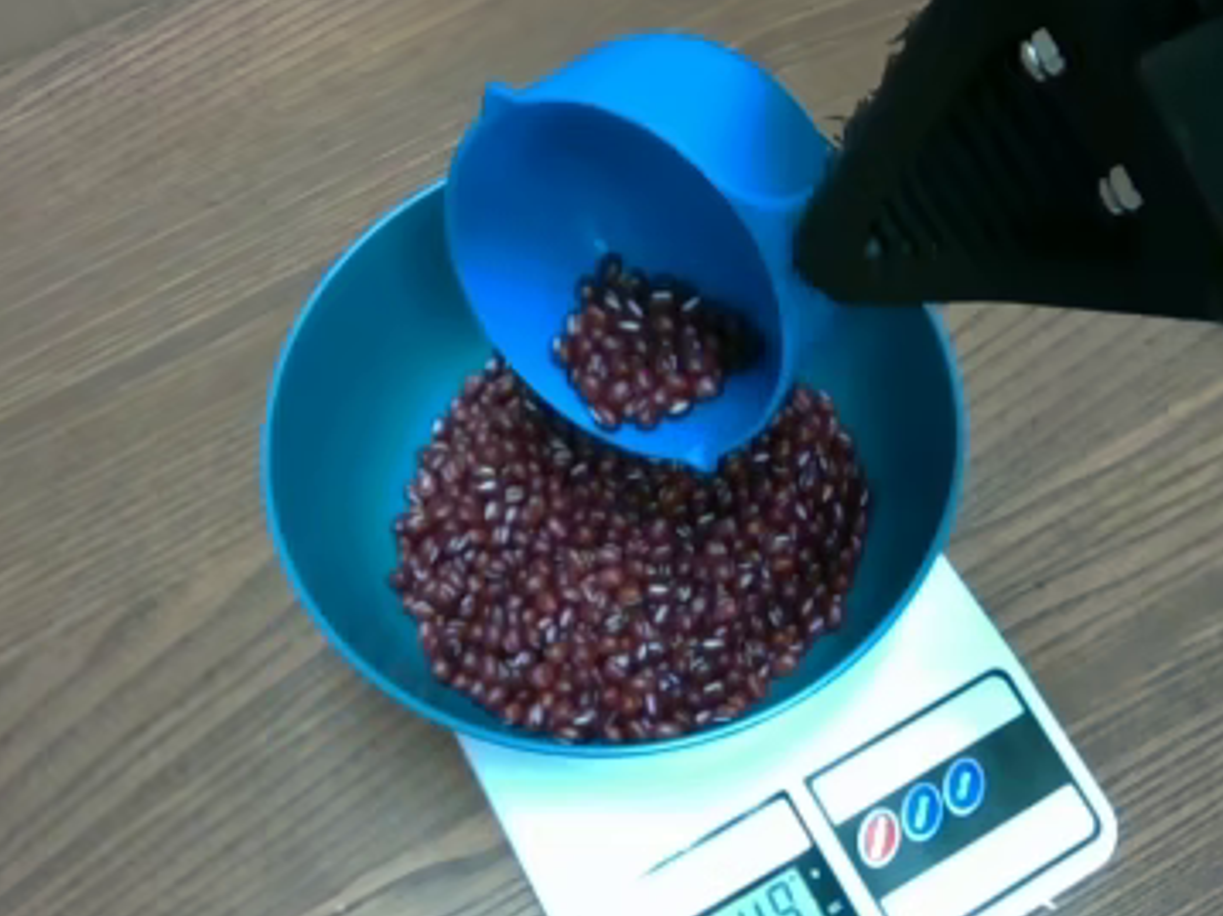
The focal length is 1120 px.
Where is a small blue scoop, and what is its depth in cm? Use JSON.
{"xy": [585, 155], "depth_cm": 24.5}
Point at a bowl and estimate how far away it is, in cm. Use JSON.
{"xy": [380, 357], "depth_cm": 30.1}
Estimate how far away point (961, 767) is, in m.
0.316
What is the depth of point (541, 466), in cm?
31.4
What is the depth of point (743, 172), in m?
0.212
